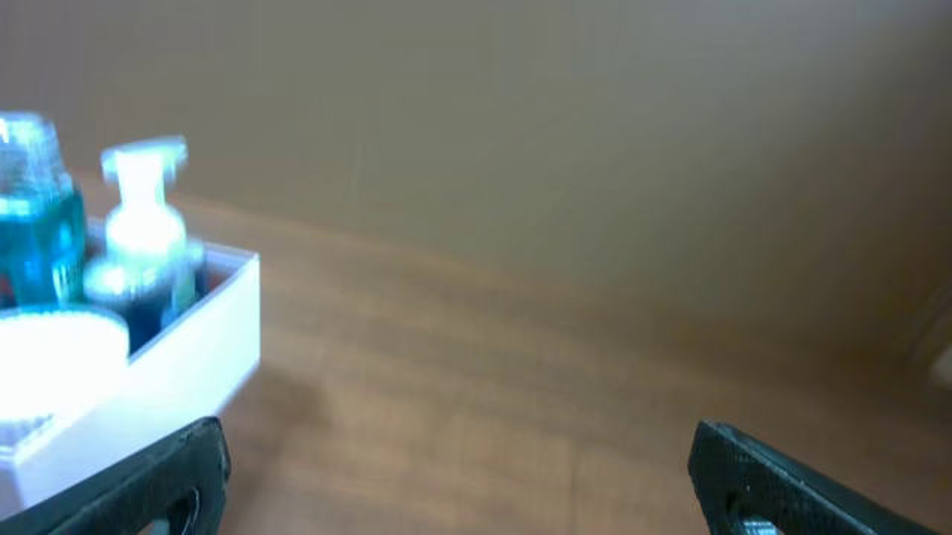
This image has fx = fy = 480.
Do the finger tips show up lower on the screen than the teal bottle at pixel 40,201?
Yes.

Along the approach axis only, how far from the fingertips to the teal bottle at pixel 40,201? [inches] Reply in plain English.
The fingertips would draw even with the teal bottle at pixel 40,201 after a forward move of 7.6 in.

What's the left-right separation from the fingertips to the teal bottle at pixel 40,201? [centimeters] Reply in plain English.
The lateral shift required before the jaws line up with the teal bottle at pixel 40,201 is 25.0 cm to the left.

